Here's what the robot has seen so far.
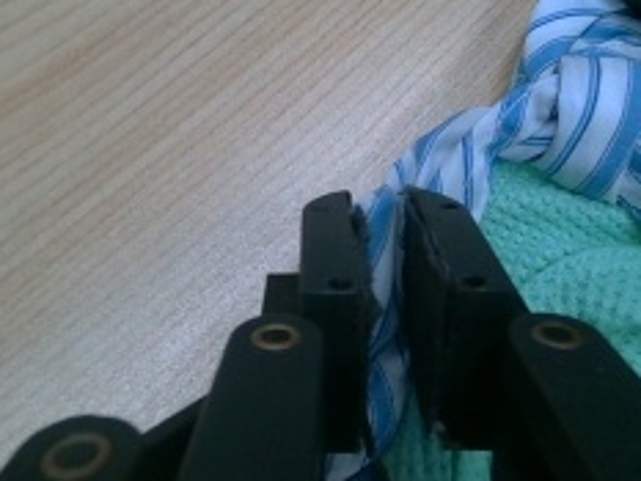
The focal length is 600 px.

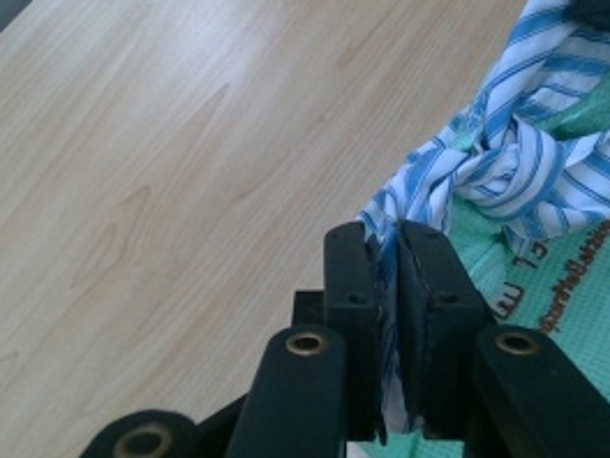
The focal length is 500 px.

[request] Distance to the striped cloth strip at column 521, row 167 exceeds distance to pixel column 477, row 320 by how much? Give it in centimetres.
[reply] 2.3 cm
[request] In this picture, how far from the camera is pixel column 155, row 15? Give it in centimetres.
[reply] 32.1 cm
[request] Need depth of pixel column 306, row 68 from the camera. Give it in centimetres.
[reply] 27.2 cm
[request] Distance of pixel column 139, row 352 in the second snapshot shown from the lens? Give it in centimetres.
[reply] 22.3 cm
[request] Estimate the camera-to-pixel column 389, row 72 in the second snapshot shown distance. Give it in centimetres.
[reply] 25.8 cm
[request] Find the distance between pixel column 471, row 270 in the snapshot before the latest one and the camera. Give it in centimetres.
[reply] 7.4 cm
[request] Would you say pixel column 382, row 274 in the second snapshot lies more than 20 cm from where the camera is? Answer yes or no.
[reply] No
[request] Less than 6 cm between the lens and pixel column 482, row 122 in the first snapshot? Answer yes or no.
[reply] No
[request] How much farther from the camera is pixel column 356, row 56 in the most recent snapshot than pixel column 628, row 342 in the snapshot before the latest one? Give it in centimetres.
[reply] 17.3 cm
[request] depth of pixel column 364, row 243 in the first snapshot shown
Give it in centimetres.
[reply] 9.1 cm
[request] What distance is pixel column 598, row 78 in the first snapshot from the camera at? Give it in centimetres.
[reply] 9.5 cm
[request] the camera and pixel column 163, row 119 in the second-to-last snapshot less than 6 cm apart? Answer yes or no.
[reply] No
